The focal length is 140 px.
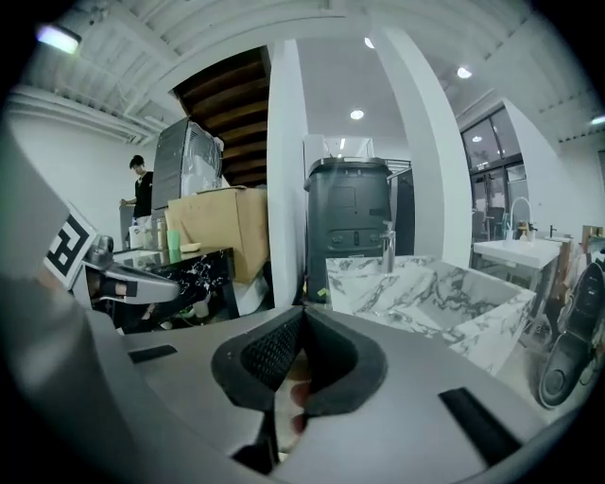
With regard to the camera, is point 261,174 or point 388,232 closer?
point 388,232

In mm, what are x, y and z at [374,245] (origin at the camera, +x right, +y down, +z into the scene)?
(442, 54, 834)

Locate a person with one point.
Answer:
(143, 184)

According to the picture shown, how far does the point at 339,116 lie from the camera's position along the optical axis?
4.039 metres

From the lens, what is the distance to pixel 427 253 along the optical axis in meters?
0.603

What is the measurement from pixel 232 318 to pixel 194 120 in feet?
5.541

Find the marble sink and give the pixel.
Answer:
(444,298)

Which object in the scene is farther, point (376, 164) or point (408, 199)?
point (408, 199)

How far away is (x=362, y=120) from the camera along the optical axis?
4.237 meters

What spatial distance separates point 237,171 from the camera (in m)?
2.248

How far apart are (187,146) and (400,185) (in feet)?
6.009

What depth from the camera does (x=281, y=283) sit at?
842mm

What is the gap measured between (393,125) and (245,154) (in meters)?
5.668

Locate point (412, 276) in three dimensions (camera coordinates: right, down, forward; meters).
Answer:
(0.390, 0.143, 0.430)

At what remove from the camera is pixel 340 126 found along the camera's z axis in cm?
415.0

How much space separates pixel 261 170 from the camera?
233.2 centimetres

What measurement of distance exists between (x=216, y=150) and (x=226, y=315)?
1622 millimetres

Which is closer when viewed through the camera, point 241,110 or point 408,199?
point 408,199

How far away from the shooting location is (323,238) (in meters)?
0.875
